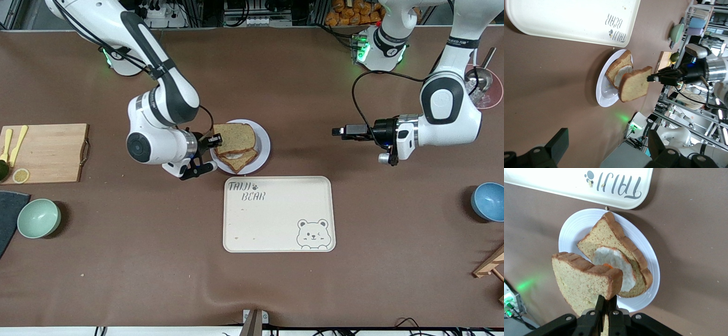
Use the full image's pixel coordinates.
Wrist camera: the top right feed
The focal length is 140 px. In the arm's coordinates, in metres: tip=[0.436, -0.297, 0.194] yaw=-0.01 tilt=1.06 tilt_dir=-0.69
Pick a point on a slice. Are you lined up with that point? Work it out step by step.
Slice: at (634, 84)
Spot straight below the gripper: (525, 80)
Gap right in the picture ≈ 0.285 m
Gap up in the picture ≈ -0.150 m
Picture right, in the arm's axes = (cos(yaw), sin(yaw)) = (cos(-0.01), sin(-0.01)) = (1.000, -0.010)
Picture up, in the arm's axes = (-sin(yaw), cos(yaw)) = (0.010, 1.000)
Move = gap right · picture right + gap up · picture up = 0.285 · (1.000, -0.010) + (-0.150) · (0.010, 1.000) = (0.283, -0.153) m
New position = tip + move = (0.436, -0.297) + (0.283, -0.153) = (0.719, -0.450) m
Distance to move = √(0.283² + (-0.153)²) = 0.322 m
Lined up (within 0.02 m)? 0.322 ≥ 0.02, so no
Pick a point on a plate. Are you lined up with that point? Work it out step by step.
Plate: at (603, 94)
Spot straight below the gripper: (525, 80)
Gap right in the picture ≈ 0.192 m
Gap up in the picture ≈ -0.166 m
Picture right, in the arm's axes = (cos(yaw), sin(yaw)) = (cos(-0.01), sin(-0.01)) = (1.000, -0.010)
Picture up, in the arm's axes = (-sin(yaw), cos(yaw)) = (0.010, 1.000)
Move = gap right · picture right + gap up · picture up = 0.192 · (1.000, -0.010) + (-0.166) · (0.010, 1.000) = (0.190, -0.168) m
New position = tip + move = (0.436, -0.297) + (0.190, -0.168) = (0.626, -0.465) m
Distance to move = √(0.190² + (-0.168)²) = 0.254 m
Lined up (within 0.02 m)? 0.254 ≥ 0.02, so no
